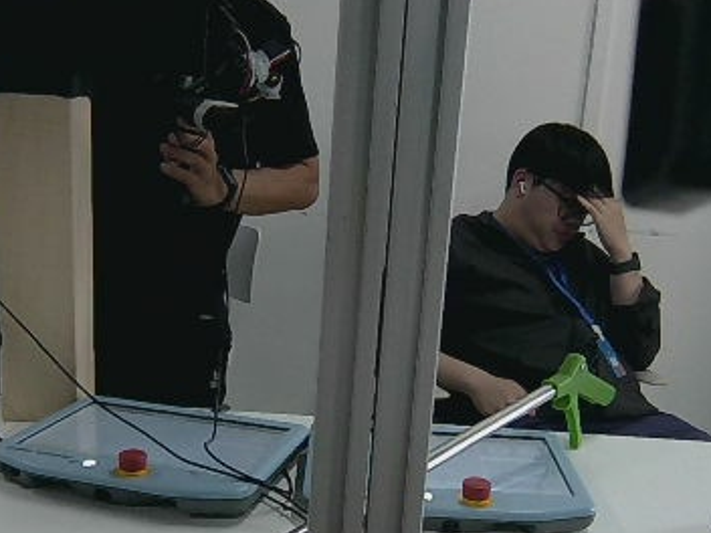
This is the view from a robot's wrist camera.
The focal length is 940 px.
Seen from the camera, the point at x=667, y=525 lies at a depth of 0.999 meters.
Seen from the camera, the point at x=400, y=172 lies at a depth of 0.468 meters.
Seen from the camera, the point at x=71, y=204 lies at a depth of 1.121 meters.
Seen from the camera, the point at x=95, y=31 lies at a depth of 1.082 meters.
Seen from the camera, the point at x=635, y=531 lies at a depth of 0.976 meters.
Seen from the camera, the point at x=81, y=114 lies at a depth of 1.128 meters.
